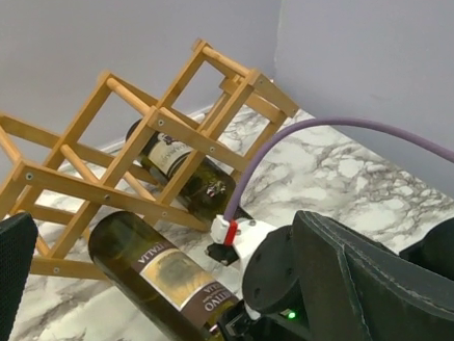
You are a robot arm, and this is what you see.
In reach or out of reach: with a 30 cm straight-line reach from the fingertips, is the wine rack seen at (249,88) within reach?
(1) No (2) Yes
(1)
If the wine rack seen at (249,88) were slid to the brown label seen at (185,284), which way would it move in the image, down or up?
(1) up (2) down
(2)
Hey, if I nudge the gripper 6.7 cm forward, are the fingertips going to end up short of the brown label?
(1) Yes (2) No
(1)
